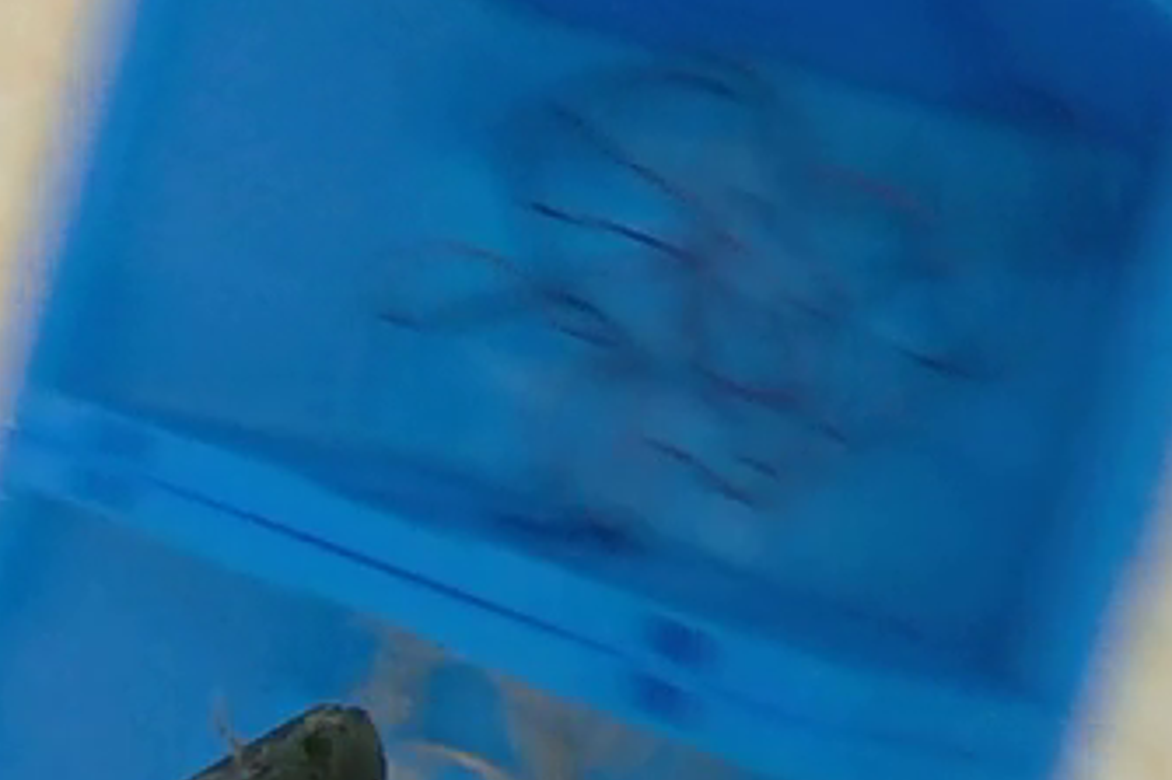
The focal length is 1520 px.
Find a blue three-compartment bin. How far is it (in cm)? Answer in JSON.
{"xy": [683, 120], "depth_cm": 39.4}
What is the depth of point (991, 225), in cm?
36.8
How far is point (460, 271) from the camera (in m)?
0.415
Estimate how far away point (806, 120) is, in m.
0.383
